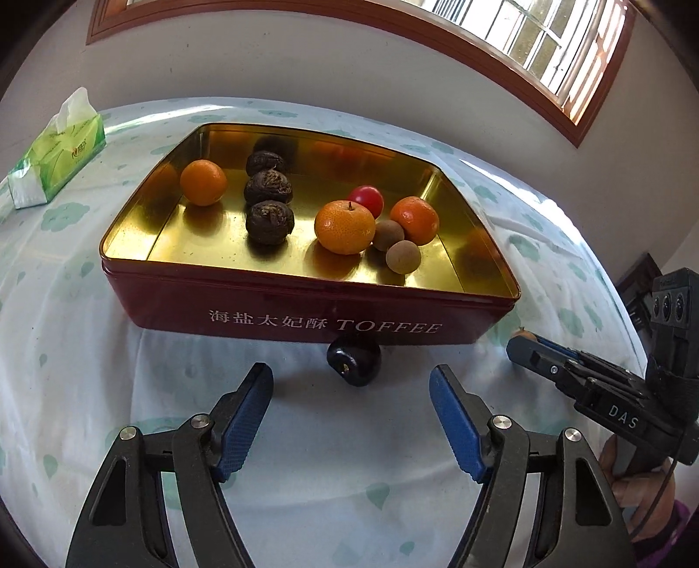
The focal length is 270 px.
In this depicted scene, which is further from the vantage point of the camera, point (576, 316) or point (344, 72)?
point (344, 72)

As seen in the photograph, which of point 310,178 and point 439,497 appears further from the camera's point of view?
point 310,178

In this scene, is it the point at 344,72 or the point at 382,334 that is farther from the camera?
the point at 344,72

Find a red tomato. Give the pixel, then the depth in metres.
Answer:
[367,198], 0.204 metres

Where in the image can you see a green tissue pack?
(57,160)

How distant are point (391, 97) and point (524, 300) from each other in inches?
22.20

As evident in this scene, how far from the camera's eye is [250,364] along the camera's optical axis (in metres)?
0.125

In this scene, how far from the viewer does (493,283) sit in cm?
17.2

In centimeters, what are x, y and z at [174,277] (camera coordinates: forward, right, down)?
(9.0, -7.0, -0.8)

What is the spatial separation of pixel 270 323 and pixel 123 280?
0.073m

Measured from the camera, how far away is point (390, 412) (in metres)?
0.129

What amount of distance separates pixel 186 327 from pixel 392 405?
113 mm

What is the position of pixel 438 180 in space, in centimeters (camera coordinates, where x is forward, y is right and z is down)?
(24.2, 8.7, -11.6)

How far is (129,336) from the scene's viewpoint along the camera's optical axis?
0.107 m

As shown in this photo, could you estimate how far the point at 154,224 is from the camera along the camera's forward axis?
13.9 cm

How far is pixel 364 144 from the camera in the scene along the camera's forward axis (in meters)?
0.221

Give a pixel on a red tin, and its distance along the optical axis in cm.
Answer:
[280,317], 11.8 cm

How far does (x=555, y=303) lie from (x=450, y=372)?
255mm

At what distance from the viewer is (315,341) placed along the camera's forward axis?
0.456 ft

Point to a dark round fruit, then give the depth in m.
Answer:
(355, 363), 0.123 m

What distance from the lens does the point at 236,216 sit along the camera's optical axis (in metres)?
0.184
